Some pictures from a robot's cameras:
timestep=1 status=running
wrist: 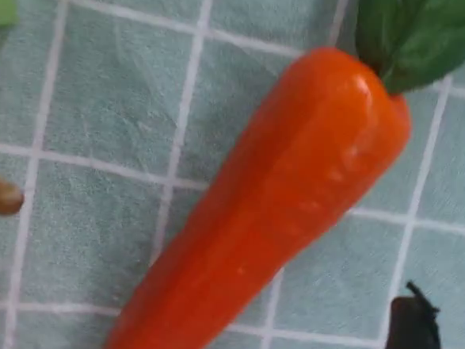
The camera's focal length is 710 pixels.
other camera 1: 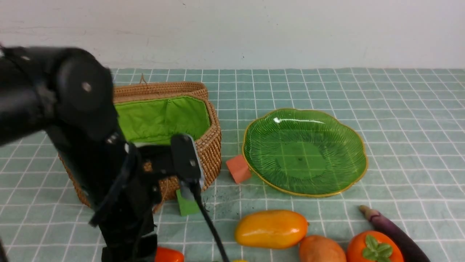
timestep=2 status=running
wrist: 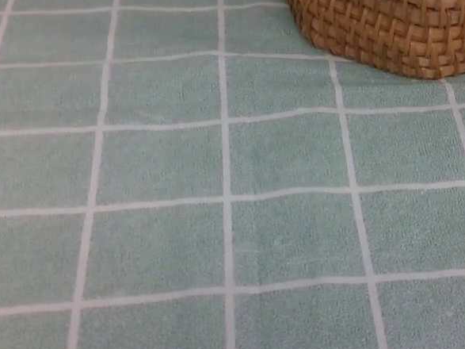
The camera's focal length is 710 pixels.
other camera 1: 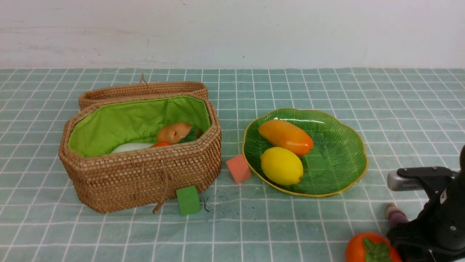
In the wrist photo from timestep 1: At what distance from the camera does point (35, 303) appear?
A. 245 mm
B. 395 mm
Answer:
A
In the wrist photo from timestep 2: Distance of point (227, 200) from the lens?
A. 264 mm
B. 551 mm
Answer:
A
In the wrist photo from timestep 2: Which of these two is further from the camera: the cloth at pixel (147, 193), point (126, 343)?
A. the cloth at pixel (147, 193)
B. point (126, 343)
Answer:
A
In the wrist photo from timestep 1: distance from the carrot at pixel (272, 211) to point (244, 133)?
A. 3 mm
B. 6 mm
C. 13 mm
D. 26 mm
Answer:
D
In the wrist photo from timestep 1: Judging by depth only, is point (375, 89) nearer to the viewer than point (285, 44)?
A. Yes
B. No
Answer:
A
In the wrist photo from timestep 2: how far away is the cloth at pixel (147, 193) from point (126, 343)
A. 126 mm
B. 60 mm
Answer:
B
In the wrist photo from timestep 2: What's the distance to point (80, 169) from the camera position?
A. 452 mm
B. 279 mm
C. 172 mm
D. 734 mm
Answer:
B
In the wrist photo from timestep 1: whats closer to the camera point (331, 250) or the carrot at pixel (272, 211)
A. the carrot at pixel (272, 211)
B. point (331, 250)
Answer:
A
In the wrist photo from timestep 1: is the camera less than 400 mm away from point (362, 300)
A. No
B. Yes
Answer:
B
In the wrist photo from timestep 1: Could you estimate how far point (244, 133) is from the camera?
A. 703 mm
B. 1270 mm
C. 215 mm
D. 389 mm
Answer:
C
